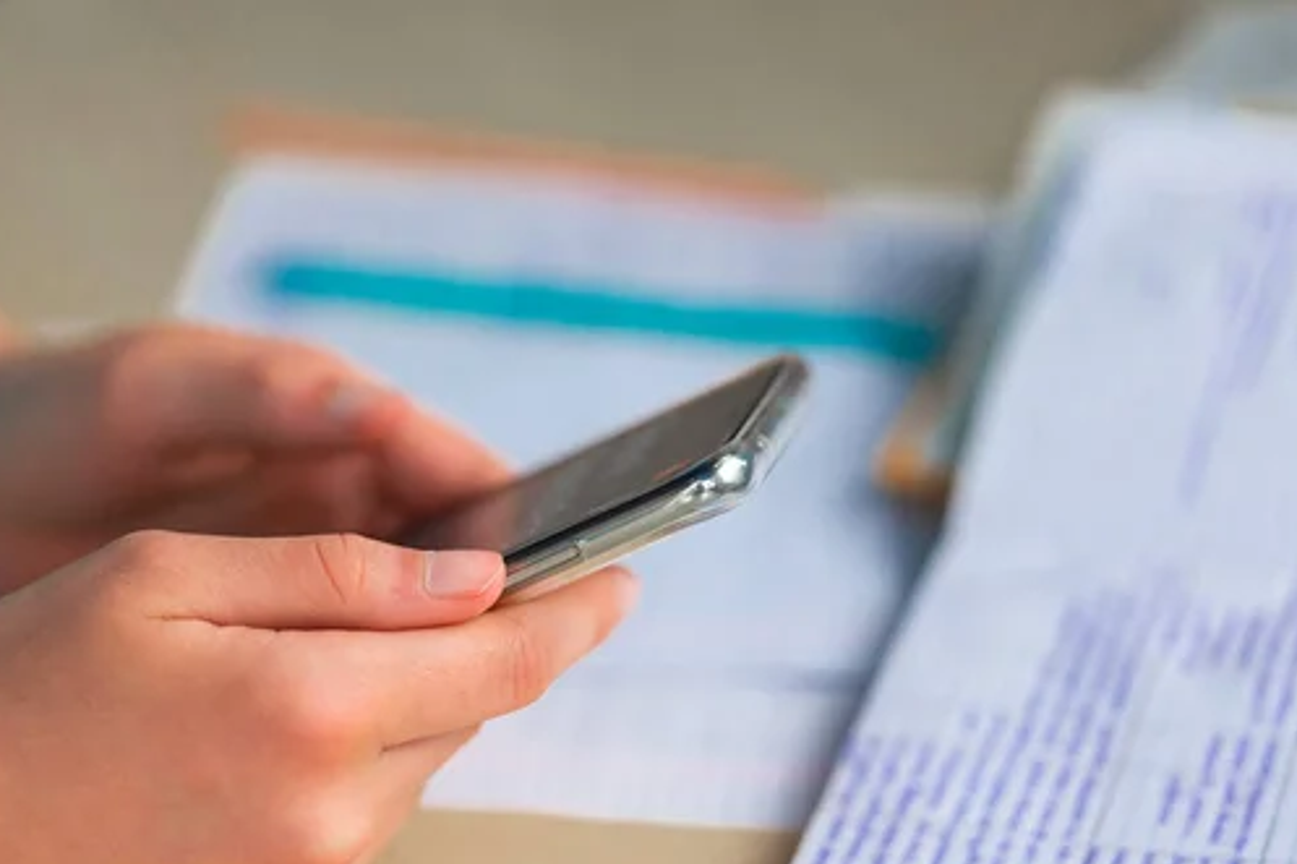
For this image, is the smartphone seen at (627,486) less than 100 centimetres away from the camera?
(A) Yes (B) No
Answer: A
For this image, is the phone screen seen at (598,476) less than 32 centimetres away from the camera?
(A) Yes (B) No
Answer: B
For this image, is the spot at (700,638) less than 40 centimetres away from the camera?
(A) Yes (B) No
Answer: B
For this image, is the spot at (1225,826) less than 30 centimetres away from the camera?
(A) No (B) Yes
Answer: A
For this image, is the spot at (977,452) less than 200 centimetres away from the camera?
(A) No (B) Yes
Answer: B
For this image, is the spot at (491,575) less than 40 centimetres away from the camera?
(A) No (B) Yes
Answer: A
